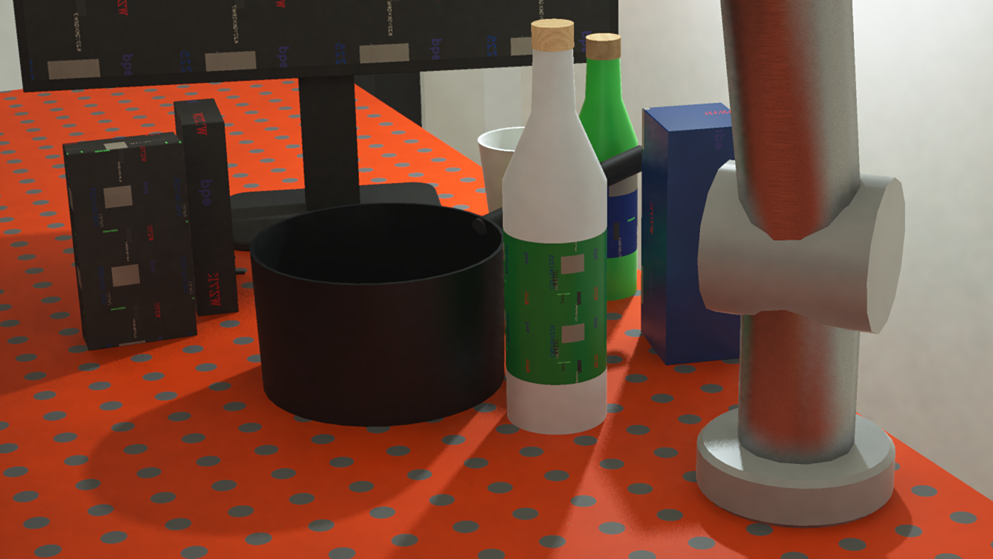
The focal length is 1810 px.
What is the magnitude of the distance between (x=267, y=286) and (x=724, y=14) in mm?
449

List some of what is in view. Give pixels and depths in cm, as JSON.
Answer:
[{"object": "box", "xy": [208, 205], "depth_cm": 155.9}, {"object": "pot", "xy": [389, 325], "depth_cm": 133.4}]

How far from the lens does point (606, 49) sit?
5.061ft

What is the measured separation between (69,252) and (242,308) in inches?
9.80

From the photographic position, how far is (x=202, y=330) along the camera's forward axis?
1559 mm

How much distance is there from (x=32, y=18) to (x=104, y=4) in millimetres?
70

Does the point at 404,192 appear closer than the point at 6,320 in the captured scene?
No

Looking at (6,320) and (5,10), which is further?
(5,10)

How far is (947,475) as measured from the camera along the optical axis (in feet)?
4.15

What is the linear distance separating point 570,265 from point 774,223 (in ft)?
0.65

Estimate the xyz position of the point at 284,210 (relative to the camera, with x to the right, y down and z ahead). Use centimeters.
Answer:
(-21.5, -7.0, 184.1)

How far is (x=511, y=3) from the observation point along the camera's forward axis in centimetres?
178.6

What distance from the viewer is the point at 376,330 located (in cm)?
133.5

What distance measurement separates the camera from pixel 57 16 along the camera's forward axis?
173.1 centimetres

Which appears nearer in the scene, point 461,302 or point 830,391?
point 830,391

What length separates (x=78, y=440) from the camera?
53.20 inches

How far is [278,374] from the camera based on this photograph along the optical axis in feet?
4.56

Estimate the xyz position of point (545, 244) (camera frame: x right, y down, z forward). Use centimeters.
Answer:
(3.5, -2.5, 129.3)
